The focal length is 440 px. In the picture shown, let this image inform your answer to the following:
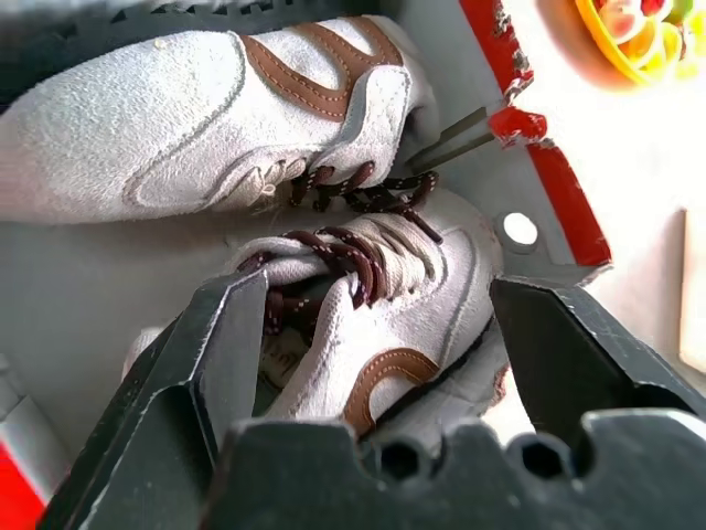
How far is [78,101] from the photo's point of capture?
0.104 metres

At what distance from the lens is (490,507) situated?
0.154ft

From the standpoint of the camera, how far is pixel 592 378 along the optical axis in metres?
0.067

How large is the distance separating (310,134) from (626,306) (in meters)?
0.247

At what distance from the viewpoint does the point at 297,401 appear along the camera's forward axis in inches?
4.21

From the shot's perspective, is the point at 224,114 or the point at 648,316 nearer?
the point at 224,114

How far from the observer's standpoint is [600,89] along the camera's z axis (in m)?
0.297

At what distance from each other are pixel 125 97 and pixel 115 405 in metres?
0.082

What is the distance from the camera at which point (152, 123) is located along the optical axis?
0.111 m

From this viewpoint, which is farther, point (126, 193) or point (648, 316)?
point (648, 316)

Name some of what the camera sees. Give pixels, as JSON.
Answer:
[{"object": "shoes", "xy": [375, 320]}]

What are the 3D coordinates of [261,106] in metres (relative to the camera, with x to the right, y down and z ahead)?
(-0.025, -0.047, 0.129)

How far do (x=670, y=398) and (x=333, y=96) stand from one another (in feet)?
0.399

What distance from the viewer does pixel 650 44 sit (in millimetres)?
301

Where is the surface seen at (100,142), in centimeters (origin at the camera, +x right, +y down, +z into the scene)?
(-6.1, -3.0, 10.7)

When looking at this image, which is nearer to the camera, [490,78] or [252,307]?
[252,307]

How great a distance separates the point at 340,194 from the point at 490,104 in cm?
6.4

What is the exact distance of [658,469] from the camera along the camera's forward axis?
4.8cm
